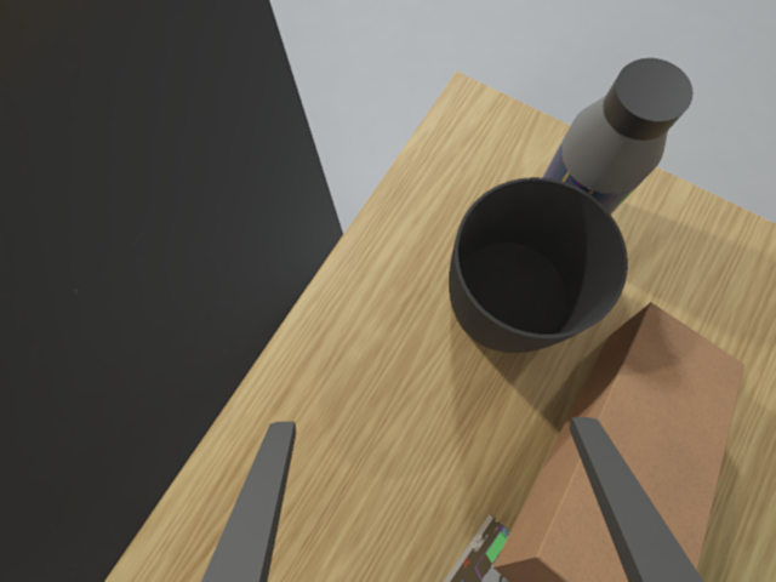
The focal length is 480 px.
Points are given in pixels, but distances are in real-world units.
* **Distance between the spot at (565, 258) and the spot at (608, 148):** 7.7 cm
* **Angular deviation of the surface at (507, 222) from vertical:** 5°
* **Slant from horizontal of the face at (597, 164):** 69°
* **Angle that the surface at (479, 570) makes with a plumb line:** 0°
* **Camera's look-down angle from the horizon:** 74°
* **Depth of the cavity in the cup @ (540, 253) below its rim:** 6.8 cm
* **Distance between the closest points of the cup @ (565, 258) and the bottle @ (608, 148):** 0.6 cm
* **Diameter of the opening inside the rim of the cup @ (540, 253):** 7.4 cm
